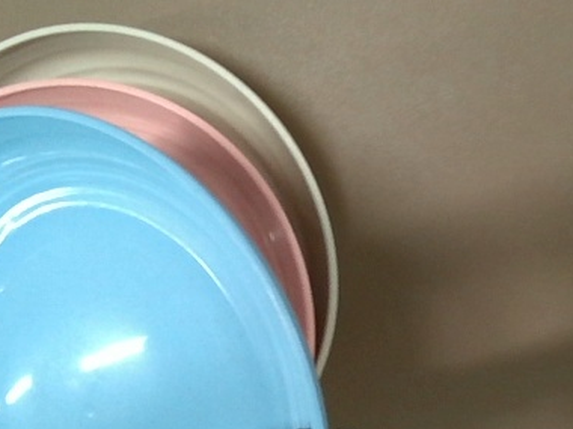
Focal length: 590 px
How far do you reckon the beige plate at [281, 148] is from the pink plate at [267, 216]? Answer: 0.034 meters
How far do you reckon the spot at pixel [245, 243] is from the spot at pixel [5, 115]? Answer: 0.071 meters
How far do you reckon the spot at pixel [159, 312] is from the spot at pixel [153, 11]? Answer: 0.143 meters
How far do you reckon the spot at pixel [468, 327] is from the spot at pixel [442, 374]? Answer: 0.023 meters
please estimate depth for the pink plate at [267, 216] Answer: 0.214 meters
The beige plate at [281, 148] — depth? Answer: 0.235 meters
Which sits in front relative to the camera, the spot at pixel [5, 115] or the spot at pixel [442, 374]? Answer: The spot at pixel [5, 115]
Is it the spot at pixel [245, 243] or the spot at pixel [153, 11] that's closer to the camera? Answer: The spot at pixel [245, 243]
